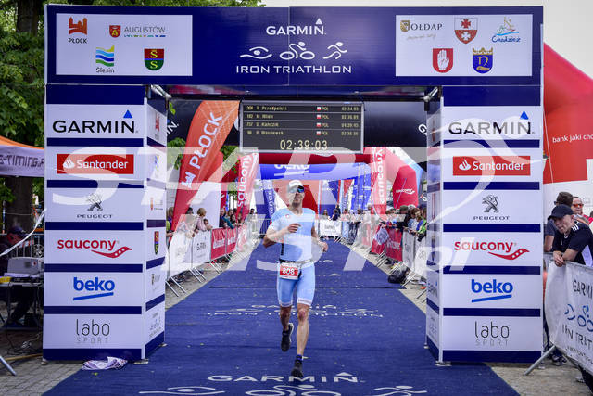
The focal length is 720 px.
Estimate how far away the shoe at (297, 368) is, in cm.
652.0
